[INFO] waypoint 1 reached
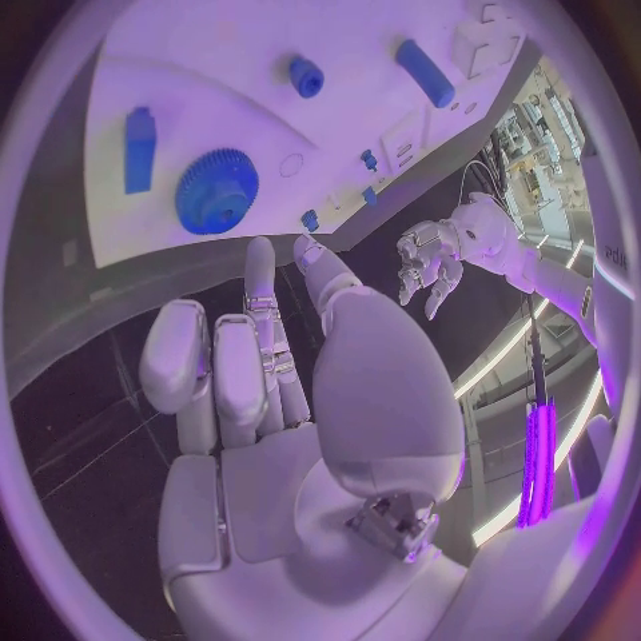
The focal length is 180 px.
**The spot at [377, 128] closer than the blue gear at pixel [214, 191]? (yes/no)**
no

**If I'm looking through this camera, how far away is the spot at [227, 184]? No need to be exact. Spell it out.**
four inches

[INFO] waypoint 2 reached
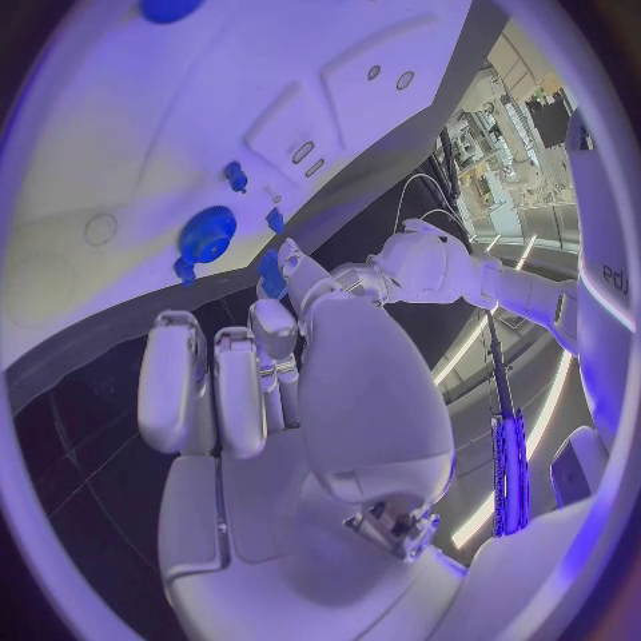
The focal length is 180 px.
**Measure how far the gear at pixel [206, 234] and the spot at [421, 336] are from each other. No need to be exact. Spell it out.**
fifty-four inches

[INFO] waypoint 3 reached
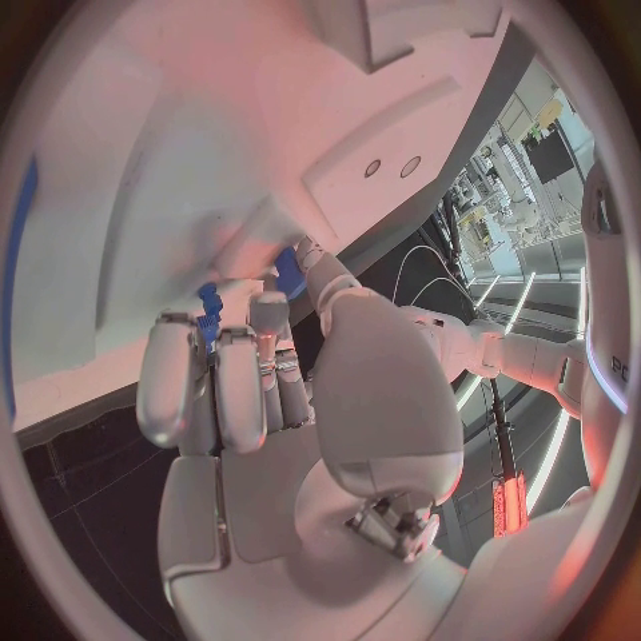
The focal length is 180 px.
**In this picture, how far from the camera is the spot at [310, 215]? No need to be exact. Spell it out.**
five inches

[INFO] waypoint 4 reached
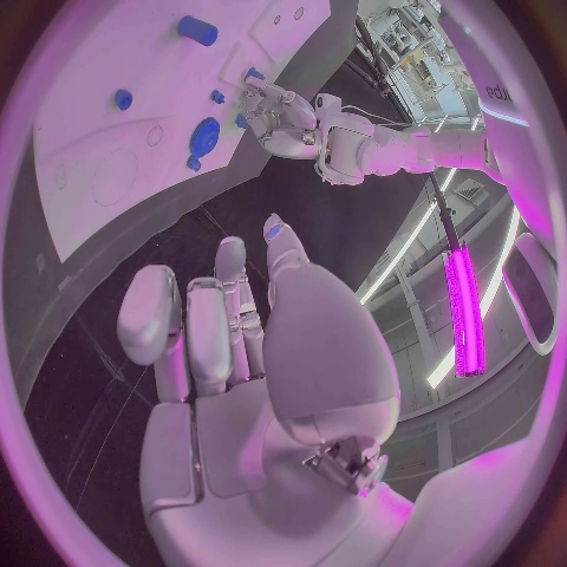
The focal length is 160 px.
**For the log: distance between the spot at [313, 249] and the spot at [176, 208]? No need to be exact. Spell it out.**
forty-one inches

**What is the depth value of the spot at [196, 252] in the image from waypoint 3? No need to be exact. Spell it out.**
three inches

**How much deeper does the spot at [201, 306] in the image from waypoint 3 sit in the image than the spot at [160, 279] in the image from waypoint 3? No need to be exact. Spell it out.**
two inches

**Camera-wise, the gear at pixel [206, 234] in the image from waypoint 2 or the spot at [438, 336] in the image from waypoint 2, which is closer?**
the gear at pixel [206, 234] in the image from waypoint 2

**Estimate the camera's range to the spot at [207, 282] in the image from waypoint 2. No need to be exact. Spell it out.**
eleven inches

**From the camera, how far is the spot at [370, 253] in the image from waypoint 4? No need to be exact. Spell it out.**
fifty inches

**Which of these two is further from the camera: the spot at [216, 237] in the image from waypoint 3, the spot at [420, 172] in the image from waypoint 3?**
the spot at [420, 172] in the image from waypoint 3

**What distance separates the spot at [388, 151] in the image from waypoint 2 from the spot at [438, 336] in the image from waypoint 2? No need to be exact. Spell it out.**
fifty-one inches

